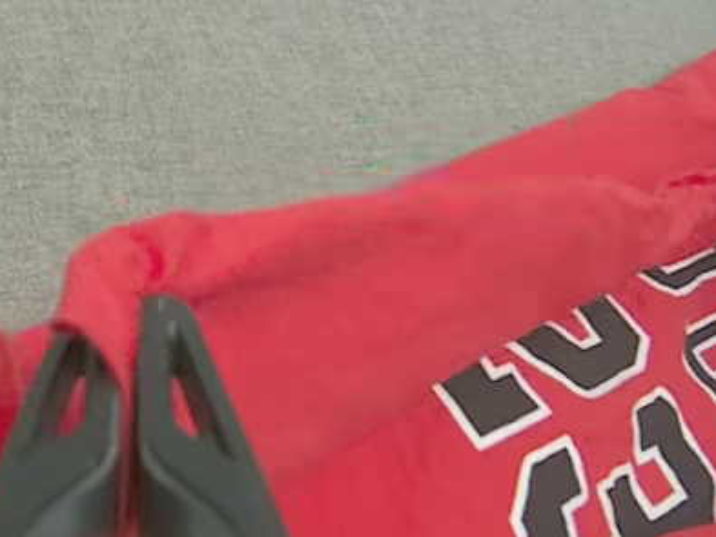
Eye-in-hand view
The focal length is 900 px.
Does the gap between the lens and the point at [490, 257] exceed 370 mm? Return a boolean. False
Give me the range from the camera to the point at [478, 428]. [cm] 22.9 cm
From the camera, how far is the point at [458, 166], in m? 0.266 m
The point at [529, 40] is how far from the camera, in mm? 340 mm
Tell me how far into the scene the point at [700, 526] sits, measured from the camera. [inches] 10.4 in
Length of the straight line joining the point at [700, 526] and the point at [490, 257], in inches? 4.1 in
